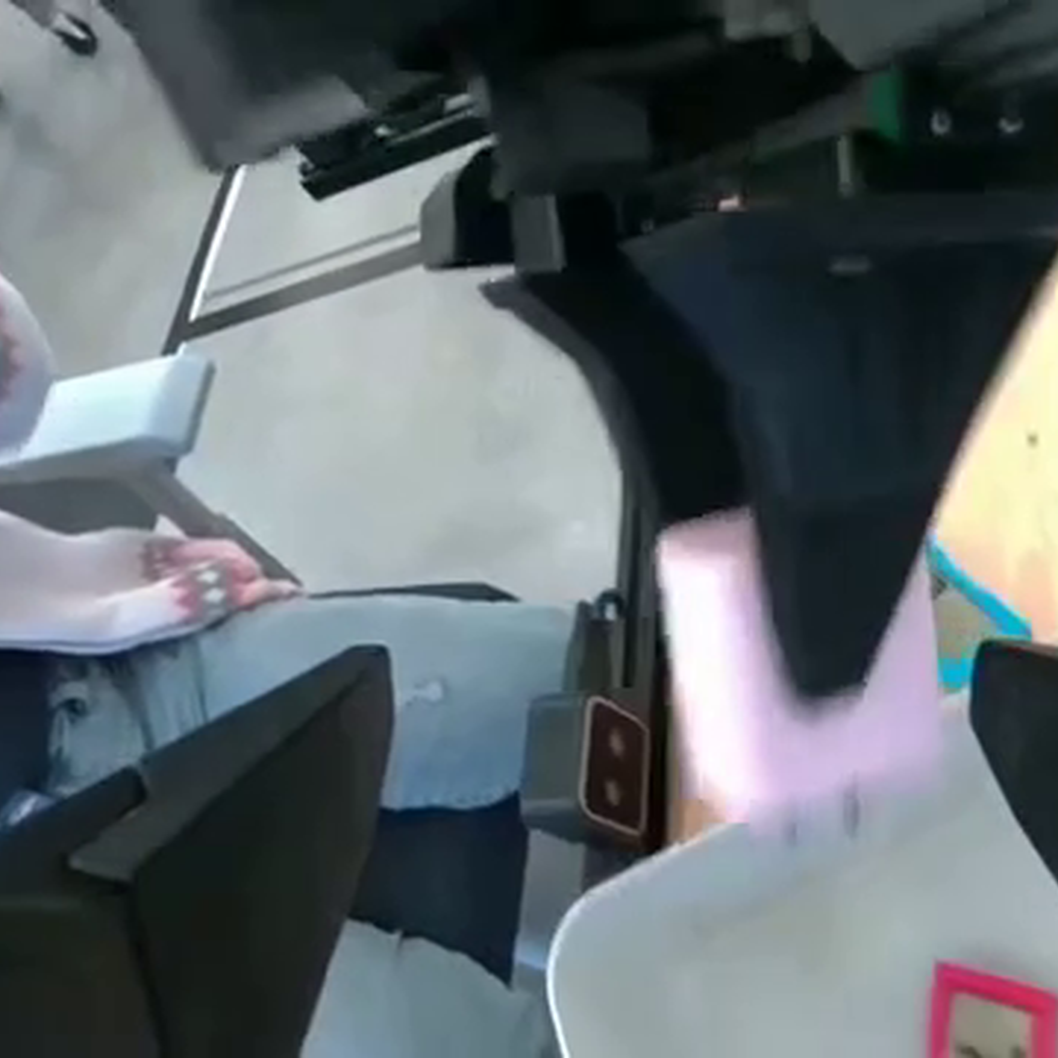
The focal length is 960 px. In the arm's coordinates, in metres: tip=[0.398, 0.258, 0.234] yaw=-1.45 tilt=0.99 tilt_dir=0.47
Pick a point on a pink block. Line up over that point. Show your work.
Pink block: at (803, 762)
Spot straight below the gripper: (1004, 949)
Error right in the image ≈ -0.005 m
Error up in the image ≈ 0.008 m
Image right, in the arm's axes = (cos(yaw), sin(yaw)) = (cos(-1.45), sin(-1.45)) = (0.121, -0.993)
Image up, in the arm's axes = (-sin(yaw), cos(yaw)) = (0.993, 0.121)
Move = error right · image right + error up · image up = -0.005 · (0.121, -0.993) + 0.008 · (0.993, 0.121) = (0.007, 0.006) m
New position = tip + move = (0.398, 0.258) + (0.007, 0.006) = (0.405, 0.264) m
Length of the move = √(0.007² + 0.006²) = 0.009 m
Lined up to begin with (within 0.02 m)? 0.009 < 0.02, so yes
